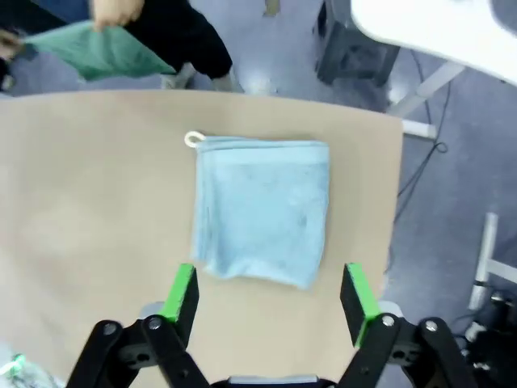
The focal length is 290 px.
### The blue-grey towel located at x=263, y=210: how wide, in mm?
176 mm

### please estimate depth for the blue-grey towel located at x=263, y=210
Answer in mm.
369 mm

